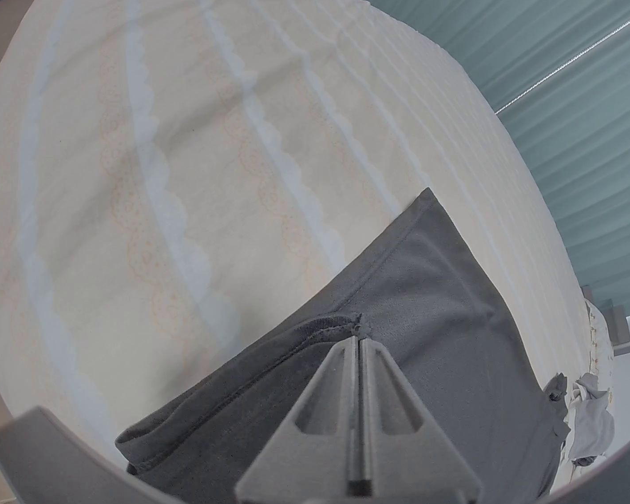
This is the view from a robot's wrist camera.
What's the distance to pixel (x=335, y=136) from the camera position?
18.1cm
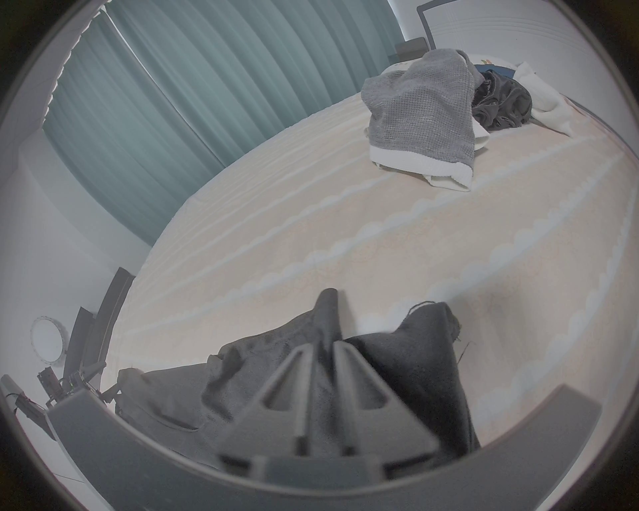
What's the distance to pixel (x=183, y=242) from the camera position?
44.0cm
